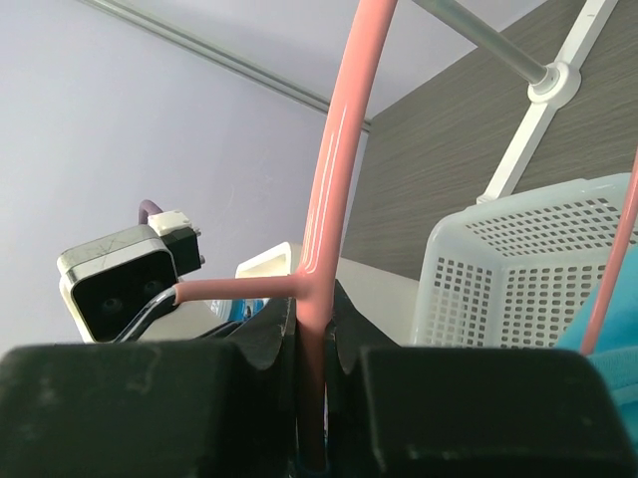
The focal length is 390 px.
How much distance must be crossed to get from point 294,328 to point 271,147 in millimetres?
903

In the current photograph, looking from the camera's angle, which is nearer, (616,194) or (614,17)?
(616,194)

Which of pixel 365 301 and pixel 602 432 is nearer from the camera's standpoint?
pixel 602 432

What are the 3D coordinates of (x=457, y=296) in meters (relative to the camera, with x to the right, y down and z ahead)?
(0.175, 0.074, 0.499)

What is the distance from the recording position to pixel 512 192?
542 mm

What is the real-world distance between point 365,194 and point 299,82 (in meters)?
0.33

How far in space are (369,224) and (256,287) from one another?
81.0 centimetres

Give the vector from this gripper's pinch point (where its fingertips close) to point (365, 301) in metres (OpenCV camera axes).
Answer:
(0.059, 0.061, 0.342)

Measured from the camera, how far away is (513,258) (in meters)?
0.49

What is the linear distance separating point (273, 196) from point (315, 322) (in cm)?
86.6

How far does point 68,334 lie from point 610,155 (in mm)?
919

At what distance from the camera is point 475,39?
1.483 ft

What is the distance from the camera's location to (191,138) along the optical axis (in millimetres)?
882

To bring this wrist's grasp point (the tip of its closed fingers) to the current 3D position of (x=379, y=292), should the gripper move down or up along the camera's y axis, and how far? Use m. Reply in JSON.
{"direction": "down", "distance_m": 0.052}

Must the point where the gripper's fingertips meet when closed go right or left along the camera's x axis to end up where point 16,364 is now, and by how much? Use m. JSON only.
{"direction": "left", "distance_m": 0.023}

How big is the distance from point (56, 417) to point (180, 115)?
94.3 centimetres

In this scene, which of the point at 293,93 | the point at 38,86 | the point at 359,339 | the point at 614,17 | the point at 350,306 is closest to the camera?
the point at 359,339

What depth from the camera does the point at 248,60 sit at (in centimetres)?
92.6

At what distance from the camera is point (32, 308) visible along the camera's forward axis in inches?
28.84

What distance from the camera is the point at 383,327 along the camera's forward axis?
0.49 meters

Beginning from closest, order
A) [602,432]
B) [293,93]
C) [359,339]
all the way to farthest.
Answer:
[602,432] < [359,339] < [293,93]

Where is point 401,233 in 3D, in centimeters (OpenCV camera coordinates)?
(15.9, -1.0, 76.8)

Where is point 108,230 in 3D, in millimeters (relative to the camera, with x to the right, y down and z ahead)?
(-439, -16, 802)

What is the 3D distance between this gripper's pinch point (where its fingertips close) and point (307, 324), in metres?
0.05

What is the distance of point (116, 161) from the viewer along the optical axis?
0.82 metres

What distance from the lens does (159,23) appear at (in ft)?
2.81

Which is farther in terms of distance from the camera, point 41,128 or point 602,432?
point 41,128
